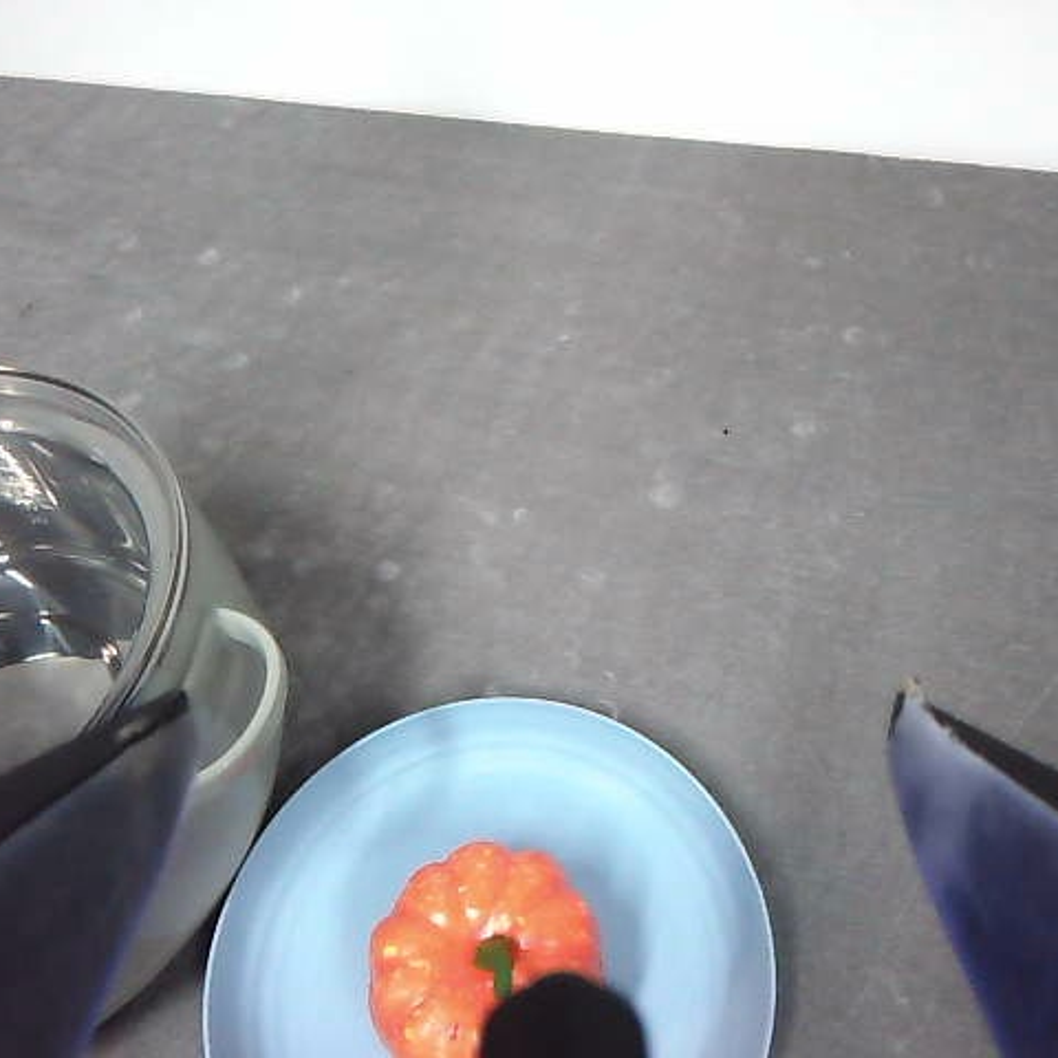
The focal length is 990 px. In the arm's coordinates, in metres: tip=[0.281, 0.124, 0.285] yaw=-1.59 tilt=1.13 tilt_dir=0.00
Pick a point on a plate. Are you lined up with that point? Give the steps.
Plate: pixel (673, 847)
Going straight down, the gripper lands: below the picture
Error right in the picture ≈ 0.043 m
Error up in the picture ≈ 0.103 m
Picture right, in the arm's axes = (cos(yaw), sin(yaw)) = (cos(-1.59), sin(-1.59)) = (-0.019, -1.000)
Picture up, in the arm's axes = (-sin(yaw), cos(yaw)) = (1.000, -0.019)
Move = error right * picture right + error up * picture up = 0.043 * (-0.019, -1.000) + 0.103 * (1.000, -0.019) = (0.102, -0.045) m
Goal = tip + move = (0.281, 0.124) + (0.102, -0.045) = (0.383, 0.079) m
Distance to move = sqrt(0.102^2 + (-0.045)^2) = 0.111 m
Lined up (within 0.02 m)? 0.111 >= 0.02, so no
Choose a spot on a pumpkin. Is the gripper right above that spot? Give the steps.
Pumpkin: pixel (488, 946)
Going straight down, the gripper lands: below the picture
Error right in the picture ≈ -0.024 m
Error up in the picture ≈ 0.047 m
Picture right, in the arm's axes = (cos(yaw), sin(yaw)) = (cos(-1.59), sin(-1.59)) = (-0.019, -1.000)
Picture up, in the arm's axes = (-sin(yaw), cos(yaw)) = (1.000, -0.019)
Move = error right * picture right + error up * picture up = -0.024 * (-0.019, -1.000) + 0.047 * (1.000, -0.019) = (0.047, 0.023) m
Goal = tip + move = (0.281, 0.124) + (0.047, 0.023) = (0.328, 0.147) m
Distance to move = sqrt(0.047^2 + 0.023^2) = 0.052 m
Lined up (within 0.02 m)? 0.052 >= 0.02, so no
